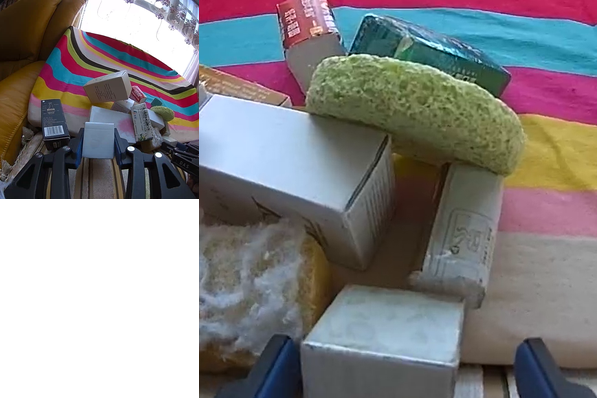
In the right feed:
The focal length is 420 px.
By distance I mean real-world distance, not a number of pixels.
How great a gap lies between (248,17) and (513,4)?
19.5 centimetres

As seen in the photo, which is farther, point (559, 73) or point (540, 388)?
point (559, 73)

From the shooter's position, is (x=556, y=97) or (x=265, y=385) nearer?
(x=265, y=385)

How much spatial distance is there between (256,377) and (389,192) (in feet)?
0.280

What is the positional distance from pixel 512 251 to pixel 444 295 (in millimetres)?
45

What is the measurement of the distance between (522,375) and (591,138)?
0.437 feet

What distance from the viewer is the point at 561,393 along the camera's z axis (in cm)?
8.3

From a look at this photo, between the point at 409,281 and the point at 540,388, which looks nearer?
the point at 540,388

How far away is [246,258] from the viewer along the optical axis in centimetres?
13.0

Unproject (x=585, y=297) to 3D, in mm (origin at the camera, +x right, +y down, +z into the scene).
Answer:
(71, 36, 146)

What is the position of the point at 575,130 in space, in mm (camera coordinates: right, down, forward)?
(88, -35, 196)

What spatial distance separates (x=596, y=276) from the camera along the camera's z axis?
5.94 inches

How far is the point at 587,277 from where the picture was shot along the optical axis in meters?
0.151

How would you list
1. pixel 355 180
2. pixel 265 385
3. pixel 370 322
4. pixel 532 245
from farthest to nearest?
pixel 532 245 → pixel 355 180 → pixel 370 322 → pixel 265 385

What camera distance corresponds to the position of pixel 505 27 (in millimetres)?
253

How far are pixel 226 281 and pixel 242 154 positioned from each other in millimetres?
45

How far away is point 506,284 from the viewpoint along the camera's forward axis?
0.499 ft

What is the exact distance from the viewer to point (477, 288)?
0.415ft

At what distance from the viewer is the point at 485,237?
5.30 inches

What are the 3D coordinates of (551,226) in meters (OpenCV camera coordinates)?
(0.063, 0.011, 0.165)

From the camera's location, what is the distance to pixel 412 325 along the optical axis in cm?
11.0

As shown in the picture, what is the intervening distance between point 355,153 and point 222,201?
0.053m

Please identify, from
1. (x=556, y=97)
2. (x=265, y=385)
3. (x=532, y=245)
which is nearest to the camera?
(x=265, y=385)
